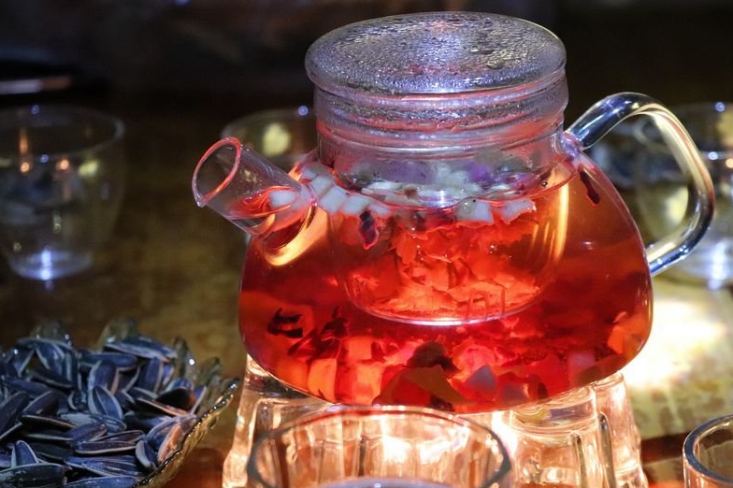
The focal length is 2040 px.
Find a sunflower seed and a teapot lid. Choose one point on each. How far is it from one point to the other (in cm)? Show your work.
Sunflower seed: pixel (99, 486), depth ~ 64.2 cm
Teapot lid: pixel (434, 55), depth ~ 62.4 cm
Gap across the image ~ 17.1 cm
Depth gap = 64.2 - 62.4 = 1.8 cm
Straight-line distance = sqrt(gap across the image**2 + depth gap**2) = sqrt(17.1**2 + 1.8**2) = 17.2 cm
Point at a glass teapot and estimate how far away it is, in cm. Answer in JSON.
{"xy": [444, 222], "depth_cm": 62.0}
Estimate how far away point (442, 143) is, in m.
0.615
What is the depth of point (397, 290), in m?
0.626
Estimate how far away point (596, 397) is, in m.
0.651
